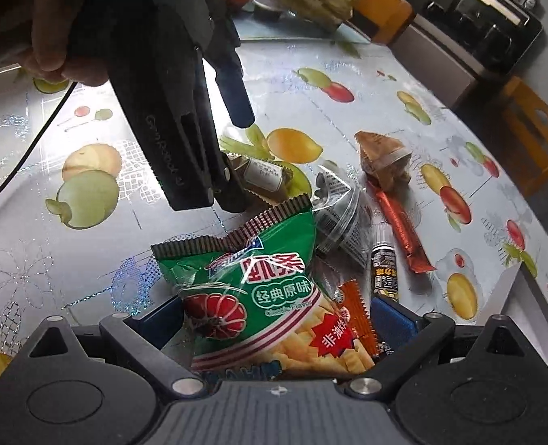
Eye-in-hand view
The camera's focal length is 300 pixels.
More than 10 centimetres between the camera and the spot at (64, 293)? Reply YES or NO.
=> YES
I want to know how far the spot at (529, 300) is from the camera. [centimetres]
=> 27.9 centimetres
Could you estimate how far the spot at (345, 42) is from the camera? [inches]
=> 20.5 inches
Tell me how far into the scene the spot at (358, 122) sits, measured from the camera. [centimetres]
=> 37.7 centimetres
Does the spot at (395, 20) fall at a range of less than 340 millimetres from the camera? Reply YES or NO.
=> NO
